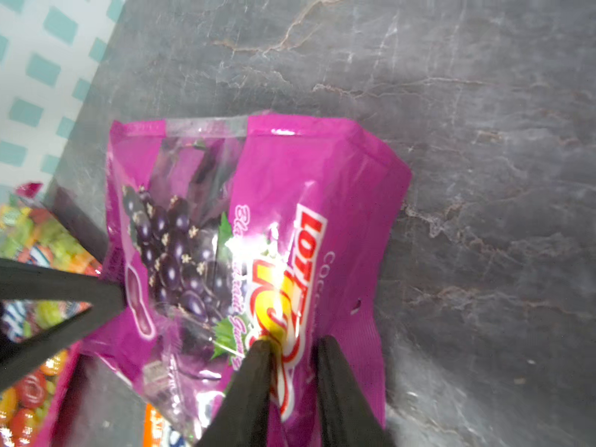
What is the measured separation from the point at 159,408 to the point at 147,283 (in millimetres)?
60

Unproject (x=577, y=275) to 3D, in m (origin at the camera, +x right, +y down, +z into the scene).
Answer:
(0.110, 0.019, 0.101)

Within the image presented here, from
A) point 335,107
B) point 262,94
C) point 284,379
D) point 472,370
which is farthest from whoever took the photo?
point 262,94

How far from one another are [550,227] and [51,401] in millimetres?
382

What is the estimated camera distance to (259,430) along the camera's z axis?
69 mm

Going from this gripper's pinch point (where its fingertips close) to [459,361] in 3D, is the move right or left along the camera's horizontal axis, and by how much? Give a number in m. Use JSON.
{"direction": "right", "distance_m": 0.072}

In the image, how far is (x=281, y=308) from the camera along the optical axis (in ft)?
0.28

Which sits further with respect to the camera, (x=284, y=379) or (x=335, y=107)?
(x=335, y=107)

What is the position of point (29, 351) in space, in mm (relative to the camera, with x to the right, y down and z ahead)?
(-132, 59, 122)

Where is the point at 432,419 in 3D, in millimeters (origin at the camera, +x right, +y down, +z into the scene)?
(60, 81, 114)

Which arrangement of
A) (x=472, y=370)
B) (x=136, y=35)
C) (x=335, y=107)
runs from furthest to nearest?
(x=136, y=35), (x=335, y=107), (x=472, y=370)

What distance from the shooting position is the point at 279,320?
0.284 feet

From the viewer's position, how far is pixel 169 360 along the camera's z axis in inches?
4.81

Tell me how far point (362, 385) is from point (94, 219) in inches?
12.20

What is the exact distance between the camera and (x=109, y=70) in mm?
309

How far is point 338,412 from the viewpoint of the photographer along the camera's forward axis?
63mm

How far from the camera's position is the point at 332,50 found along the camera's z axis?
164mm

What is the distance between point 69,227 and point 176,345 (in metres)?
0.29

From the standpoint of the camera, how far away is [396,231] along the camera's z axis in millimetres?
132

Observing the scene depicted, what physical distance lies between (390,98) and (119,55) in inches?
13.59

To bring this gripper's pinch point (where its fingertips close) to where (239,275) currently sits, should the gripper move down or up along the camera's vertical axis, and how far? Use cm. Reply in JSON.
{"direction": "up", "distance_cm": 3.0}

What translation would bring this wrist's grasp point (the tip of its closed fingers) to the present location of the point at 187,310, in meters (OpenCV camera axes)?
(-0.049, -0.012, 0.017)

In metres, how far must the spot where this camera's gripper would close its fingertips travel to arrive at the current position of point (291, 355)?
0.01

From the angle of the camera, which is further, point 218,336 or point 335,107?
point 335,107

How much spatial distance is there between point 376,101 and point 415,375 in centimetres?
13.6

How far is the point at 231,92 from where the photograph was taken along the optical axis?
20.2cm
